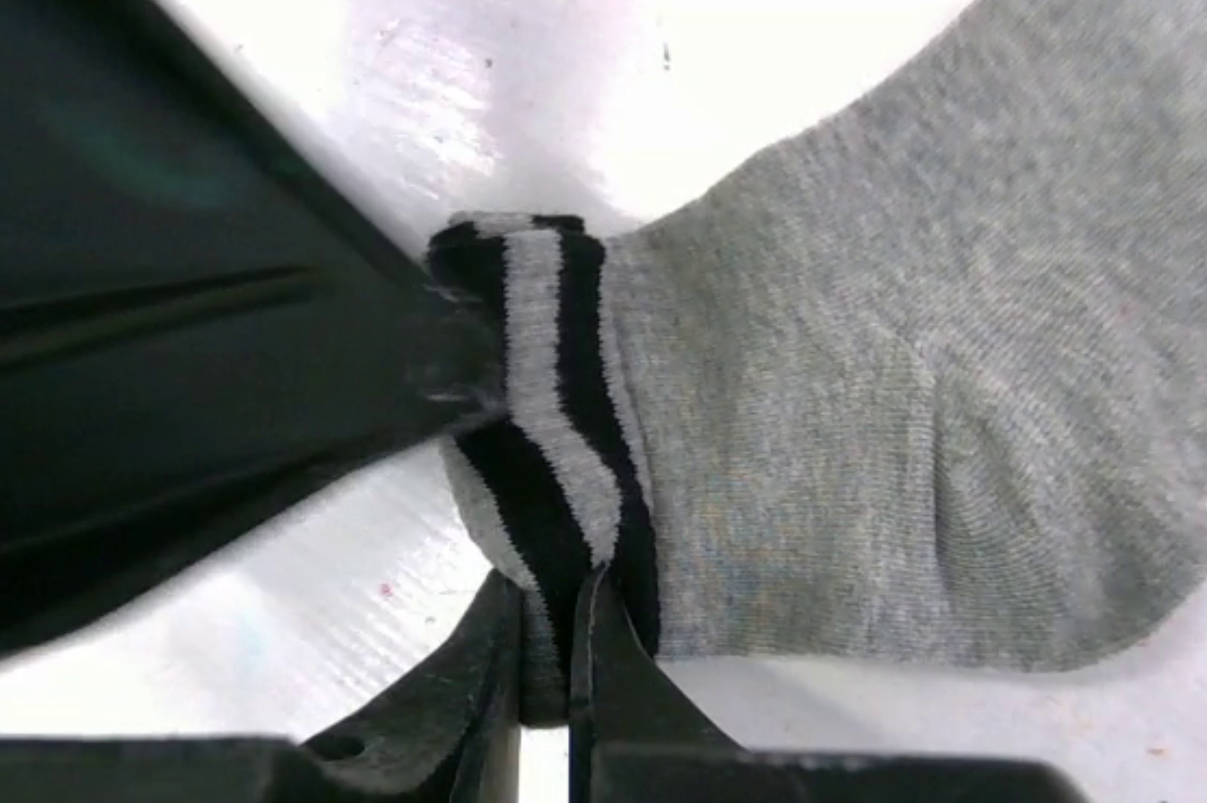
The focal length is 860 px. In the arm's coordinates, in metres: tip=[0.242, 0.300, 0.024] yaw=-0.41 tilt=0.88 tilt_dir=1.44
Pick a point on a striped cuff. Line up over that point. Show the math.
Striped cuff: at (556, 502)
Where the gripper would land: (585, 578)
Offset right in the picture ≈ 0.003 m
Offset up in the picture ≈ 0.016 m
Picture right, in the arm's axes = (cos(yaw), sin(yaw)) = (cos(-0.41), sin(-0.41)) = (0.917, -0.399)
Picture up, in the arm's axes = (-sin(yaw), cos(yaw)) = (0.399, 0.917)
Move = offset right * picture right + offset up * picture up = 0.003 * (0.917, -0.399) + 0.016 * (0.399, 0.917) = (0.009, 0.013) m
New position = tip + move = (0.242, 0.300) + (0.009, 0.013) = (0.251, 0.313) m
Length of the move = sqrt(0.009^2 + 0.013^2) = 0.016 m
Lined up to begin with (within 0.02 m)? 0.016 < 0.02, so yes
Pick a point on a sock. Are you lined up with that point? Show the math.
Sock: at (912, 398)
Where the gripper would land: (585, 578)
Offset right in the picture ≈ 0.058 m
Offset up in the picture ≈ 0.033 m
Picture right, in the arm's axes = (cos(yaw), sin(yaw)) = (cos(-0.41), sin(-0.41)) = (0.917, -0.399)
Picture up, in the arm's axes = (-sin(yaw), cos(yaw)) = (0.399, 0.917)
Move = offset right * picture right + offset up * picture up = 0.058 * (0.917, -0.399) + 0.033 * (0.399, 0.917) = (0.066, 0.007) m
New position = tip + move = (0.242, 0.300) + (0.066, 0.007) = (0.308, 0.307) m
Length of the move = sqrt(0.066^2 + 0.007^2) = 0.066 m
Lined up (within 0.02 m)? 0.066 >= 0.02, so no
